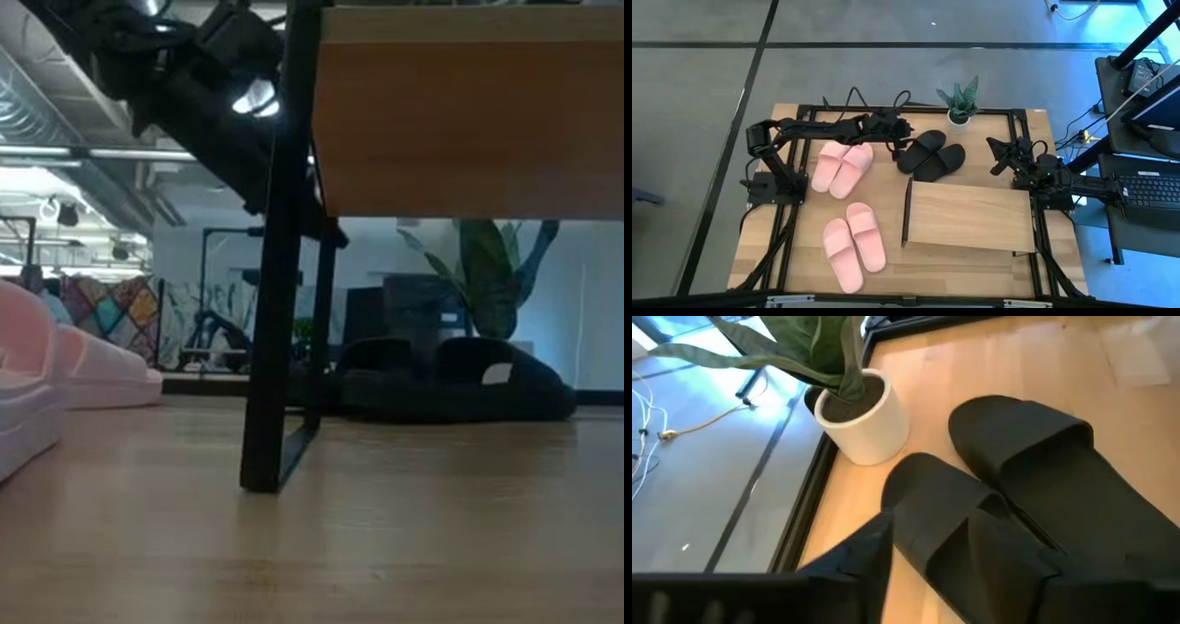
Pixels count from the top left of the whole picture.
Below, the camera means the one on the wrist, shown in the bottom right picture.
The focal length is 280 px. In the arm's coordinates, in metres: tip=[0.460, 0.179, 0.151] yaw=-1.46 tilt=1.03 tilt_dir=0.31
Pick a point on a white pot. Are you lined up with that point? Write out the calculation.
White pot: pixel (860, 418)
Going straight down, the gripper lands at: (977, 597)
Gap right in the image ≈ -0.088 m
Gap up in the image ≈ 0.172 m
Image right, in the arm's axes = (cos(yaw), sin(yaw)) = (cos(-1.46), sin(-1.46)) = (0.111, -0.994)
Image up, in the arm's axes = (-sin(yaw), cos(yaw)) = (0.994, 0.111)
Move = gap right * image right + gap up * image up = -0.088 * (0.111, -0.994) + 0.172 * (0.994, 0.111) = (0.161, 0.107) m
Target = tip + move = (0.460, 0.179) + (0.161, 0.107) = (0.621, 0.286) m
Distance to move = sqrt(0.161^2 + 0.107^2) = 0.193 m
Lined up (within 0.02 m)? 0.193 >= 0.02, so no
